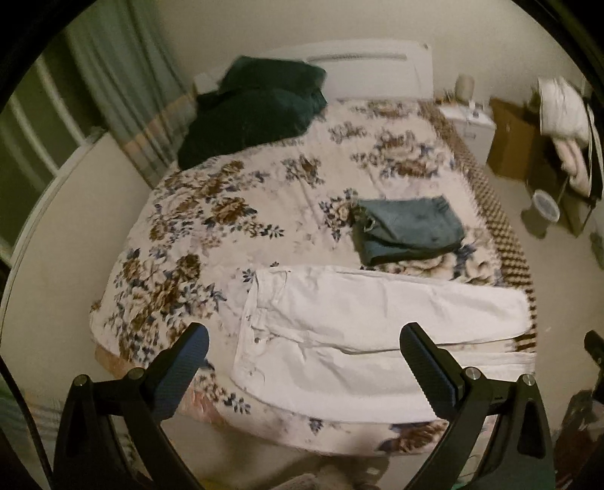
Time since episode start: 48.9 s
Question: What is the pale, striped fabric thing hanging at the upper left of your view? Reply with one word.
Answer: Curtain

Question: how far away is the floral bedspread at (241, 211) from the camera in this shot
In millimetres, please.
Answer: 840 millimeters

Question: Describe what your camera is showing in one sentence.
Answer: My gripper is held over a bed with a floral cover, on which lie white trousers, a folded blue-grey garment and a dark green item, with a curtain to the left and a small white bedside cabinet to the right.

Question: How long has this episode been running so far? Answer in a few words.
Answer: 48.9 seconds

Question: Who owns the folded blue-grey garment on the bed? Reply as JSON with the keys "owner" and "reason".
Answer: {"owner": null, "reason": "The photo doesn't show who the garment belongs to."}

